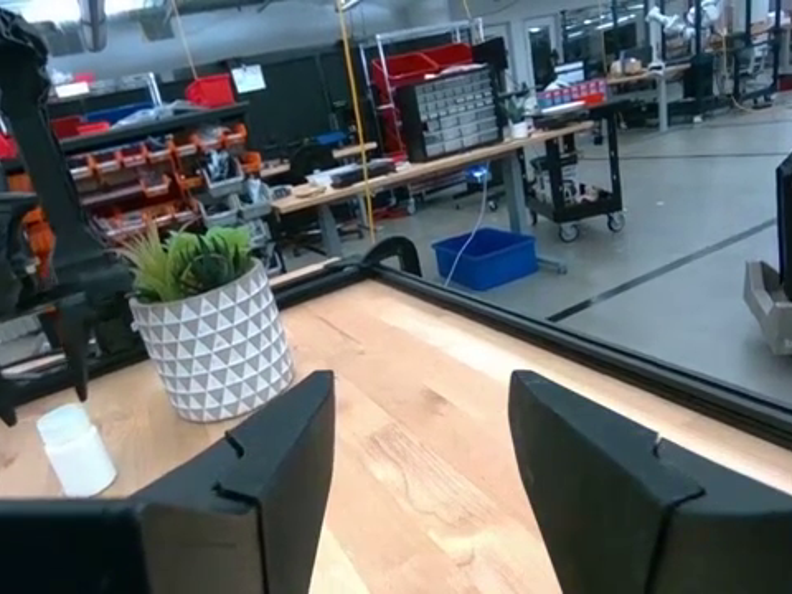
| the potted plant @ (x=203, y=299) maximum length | 18cm |
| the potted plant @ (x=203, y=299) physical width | 12cm |
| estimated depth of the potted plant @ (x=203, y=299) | 46cm |
